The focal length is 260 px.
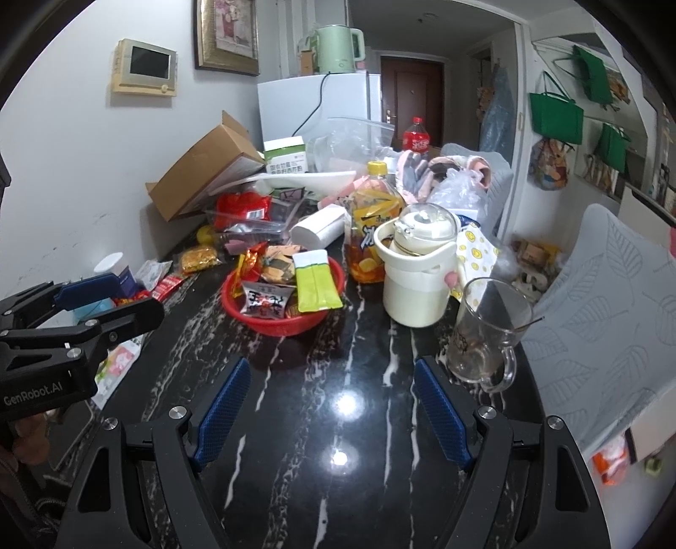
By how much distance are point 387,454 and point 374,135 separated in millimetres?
660

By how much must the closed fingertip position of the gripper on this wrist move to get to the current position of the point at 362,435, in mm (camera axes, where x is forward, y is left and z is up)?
(114, -30, -119)

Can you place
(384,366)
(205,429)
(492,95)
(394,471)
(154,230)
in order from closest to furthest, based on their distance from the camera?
(205,429) → (394,471) → (384,366) → (154,230) → (492,95)

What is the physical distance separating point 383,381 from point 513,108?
2.16m

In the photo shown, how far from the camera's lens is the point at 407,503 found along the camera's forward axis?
0.18 metres

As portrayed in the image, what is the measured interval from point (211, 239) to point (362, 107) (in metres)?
0.79

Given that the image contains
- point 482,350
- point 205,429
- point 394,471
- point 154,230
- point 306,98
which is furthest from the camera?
point 306,98

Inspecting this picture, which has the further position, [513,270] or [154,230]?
[513,270]

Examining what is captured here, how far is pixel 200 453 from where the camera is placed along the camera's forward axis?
0.06 m

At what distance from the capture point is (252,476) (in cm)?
20.6

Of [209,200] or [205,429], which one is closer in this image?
[205,429]

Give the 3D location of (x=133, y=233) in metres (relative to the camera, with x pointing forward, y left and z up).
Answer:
(0.475, 0.471, 0.131)

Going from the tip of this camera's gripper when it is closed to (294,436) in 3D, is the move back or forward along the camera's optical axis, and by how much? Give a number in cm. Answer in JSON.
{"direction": "forward", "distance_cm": 11.6}

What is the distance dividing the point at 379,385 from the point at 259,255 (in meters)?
0.24

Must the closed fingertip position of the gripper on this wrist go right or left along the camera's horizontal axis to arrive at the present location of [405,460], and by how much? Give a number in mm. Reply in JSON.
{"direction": "right", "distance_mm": 73}

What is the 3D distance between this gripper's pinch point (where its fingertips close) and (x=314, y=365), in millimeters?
202

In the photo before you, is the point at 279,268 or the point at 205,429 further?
the point at 279,268

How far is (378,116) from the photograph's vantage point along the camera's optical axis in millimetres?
874

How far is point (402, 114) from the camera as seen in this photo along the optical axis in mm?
2995

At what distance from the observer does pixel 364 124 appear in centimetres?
56.0

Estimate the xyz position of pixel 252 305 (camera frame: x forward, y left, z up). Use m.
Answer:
(0.345, 0.111, -0.023)

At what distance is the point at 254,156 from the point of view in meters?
0.56

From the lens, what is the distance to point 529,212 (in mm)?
1522

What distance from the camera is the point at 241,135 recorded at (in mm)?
526

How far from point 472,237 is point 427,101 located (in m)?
3.59

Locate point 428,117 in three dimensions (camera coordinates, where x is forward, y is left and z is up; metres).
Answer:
(2.901, -1.347, 2.409)

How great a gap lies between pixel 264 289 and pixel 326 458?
9.35 inches
